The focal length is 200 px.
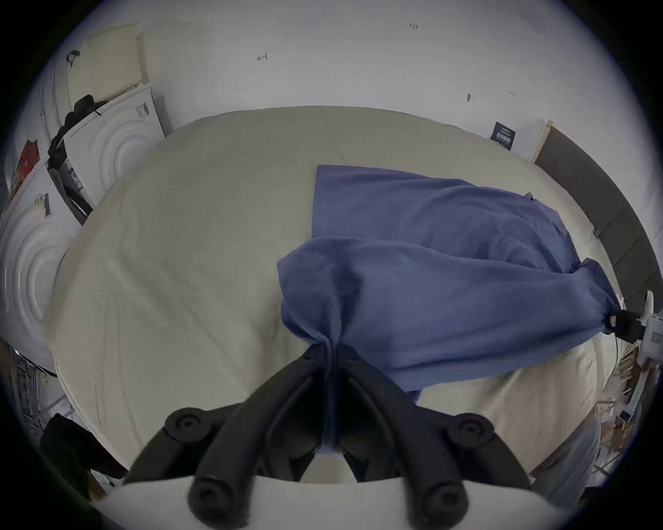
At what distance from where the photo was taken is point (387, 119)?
21.76 inches

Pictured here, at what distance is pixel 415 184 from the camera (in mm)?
262

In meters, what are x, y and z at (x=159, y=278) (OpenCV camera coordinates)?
(-0.216, 0.015, 0.182)

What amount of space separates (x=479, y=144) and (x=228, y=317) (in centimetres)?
93.9

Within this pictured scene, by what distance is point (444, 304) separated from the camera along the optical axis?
0.555 ft

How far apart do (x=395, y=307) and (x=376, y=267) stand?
0.042 metres

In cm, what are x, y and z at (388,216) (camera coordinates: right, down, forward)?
(7.0, -6.0, 22.9)

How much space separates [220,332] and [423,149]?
0.524 meters

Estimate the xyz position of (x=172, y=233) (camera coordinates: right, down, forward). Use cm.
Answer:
(-23.2, -4.8, 22.2)

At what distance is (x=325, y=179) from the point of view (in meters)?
0.268

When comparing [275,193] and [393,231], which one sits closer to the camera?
[393,231]

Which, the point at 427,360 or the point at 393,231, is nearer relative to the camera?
the point at 427,360

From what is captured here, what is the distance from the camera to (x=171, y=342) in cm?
14.5

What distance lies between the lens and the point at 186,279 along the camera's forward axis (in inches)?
7.22

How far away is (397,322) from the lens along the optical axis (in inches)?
6.44

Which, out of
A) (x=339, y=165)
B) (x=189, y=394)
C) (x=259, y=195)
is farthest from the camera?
(x=339, y=165)

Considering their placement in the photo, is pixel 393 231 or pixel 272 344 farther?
pixel 393 231

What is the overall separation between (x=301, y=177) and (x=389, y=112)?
697 millimetres

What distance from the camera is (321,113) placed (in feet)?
1.830

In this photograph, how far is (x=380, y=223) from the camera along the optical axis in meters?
0.224

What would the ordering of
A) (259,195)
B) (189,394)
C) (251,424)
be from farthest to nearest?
(259,195) > (189,394) > (251,424)

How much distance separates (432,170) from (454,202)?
122mm

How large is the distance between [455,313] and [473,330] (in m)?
0.028
